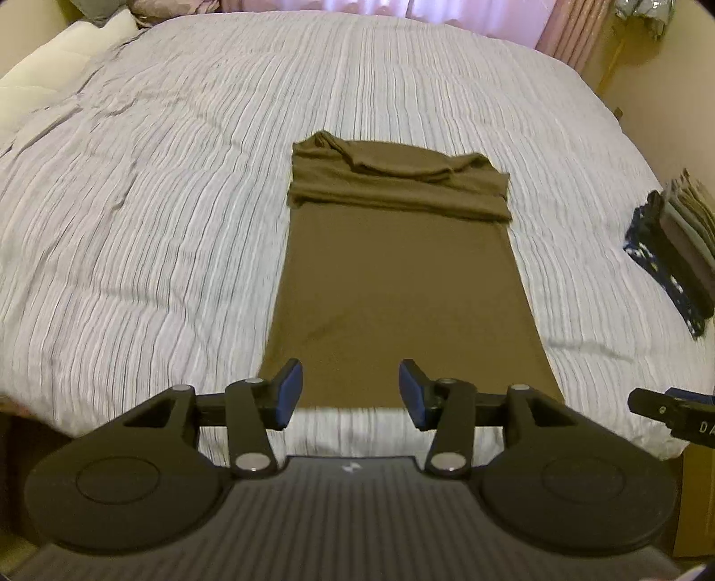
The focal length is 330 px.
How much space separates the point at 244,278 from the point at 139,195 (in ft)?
0.913

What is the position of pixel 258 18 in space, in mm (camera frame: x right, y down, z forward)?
(-362, -1012, 919)

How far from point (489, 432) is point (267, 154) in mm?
554

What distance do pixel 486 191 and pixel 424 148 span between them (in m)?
0.151

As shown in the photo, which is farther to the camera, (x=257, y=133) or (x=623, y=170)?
(x=623, y=170)

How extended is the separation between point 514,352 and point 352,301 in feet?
0.741

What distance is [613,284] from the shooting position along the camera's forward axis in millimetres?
502

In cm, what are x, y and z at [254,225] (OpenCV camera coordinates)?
(-14.7, -9.2, 47.2)

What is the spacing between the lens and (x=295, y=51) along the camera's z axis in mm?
786

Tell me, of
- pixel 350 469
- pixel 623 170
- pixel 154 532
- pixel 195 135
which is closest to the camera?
pixel 154 532

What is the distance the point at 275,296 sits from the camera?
0.420 meters

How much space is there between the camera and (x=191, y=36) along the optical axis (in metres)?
0.830

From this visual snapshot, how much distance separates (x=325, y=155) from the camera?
559mm

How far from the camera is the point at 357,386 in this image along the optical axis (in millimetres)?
361

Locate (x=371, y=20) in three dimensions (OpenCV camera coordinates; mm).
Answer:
(64, -1008, 964)

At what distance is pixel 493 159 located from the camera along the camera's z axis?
2.039 feet

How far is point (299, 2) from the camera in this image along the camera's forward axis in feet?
4.372

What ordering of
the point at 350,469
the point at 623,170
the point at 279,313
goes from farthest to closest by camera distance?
the point at 623,170
the point at 279,313
the point at 350,469

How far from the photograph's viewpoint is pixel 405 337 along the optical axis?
0.403m

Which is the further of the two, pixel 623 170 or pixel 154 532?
pixel 623 170

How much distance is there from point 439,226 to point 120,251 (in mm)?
500

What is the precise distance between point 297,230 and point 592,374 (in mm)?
492

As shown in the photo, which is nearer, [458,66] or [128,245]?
[128,245]
